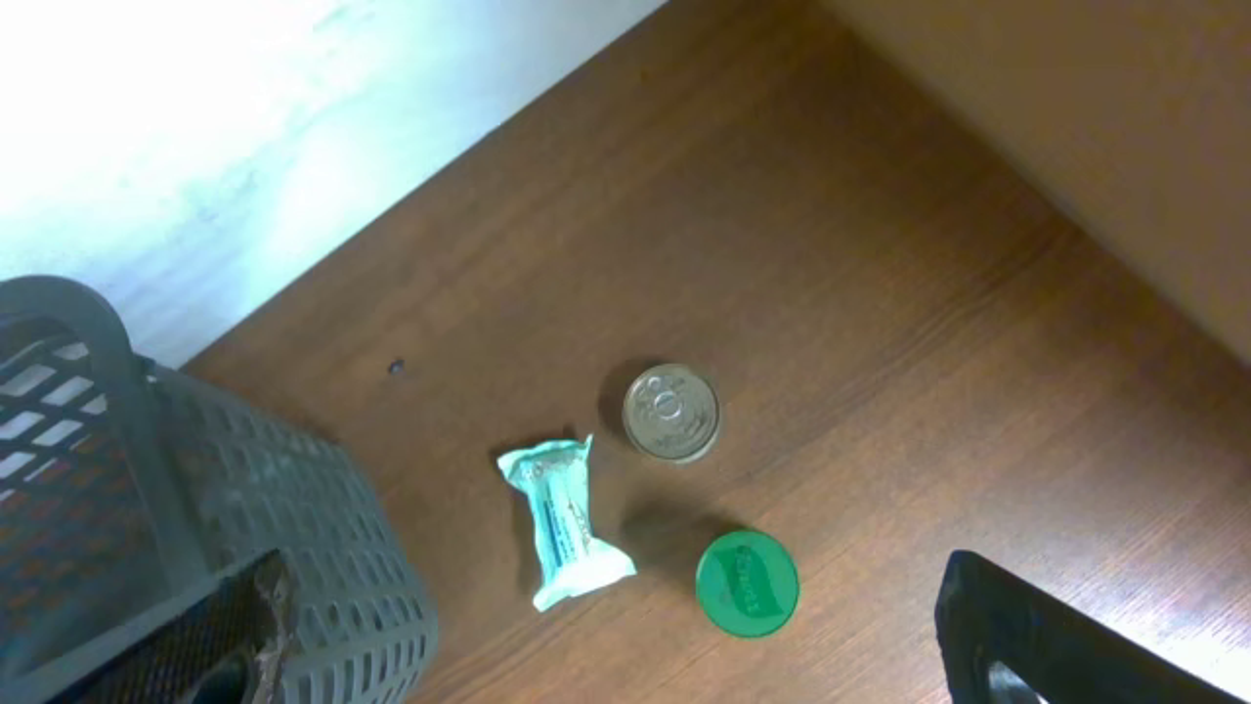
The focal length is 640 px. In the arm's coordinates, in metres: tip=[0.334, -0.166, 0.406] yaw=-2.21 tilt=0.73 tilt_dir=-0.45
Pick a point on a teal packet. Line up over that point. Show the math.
Teal packet: pixel (583, 564)
Spot straight below the gripper: (707, 547)
Error right in the image ≈ -0.090 m
Error up in the image ≈ -0.012 m
Image right, in the arm's axes = (cos(yaw), sin(yaw)) = (cos(-2.21), sin(-2.21)) = (-0.597, -0.803)
Image up, in the arm's axes = (-sin(yaw), cos(yaw)) = (0.803, -0.597)
Move = error right × image right + error up × image up = -0.090 × (-0.597, -0.803) + (-0.012) × (0.803, -0.597) = (0.044, 0.079) m
Goal = tip + move = (0.334, -0.166) + (0.044, 0.079) = (0.378, -0.087) m
Distance to move = √(0.044² + 0.079²) = 0.090 m
Lined up to begin with (within 0.02 m)? 0.090 ≥ 0.02, so no
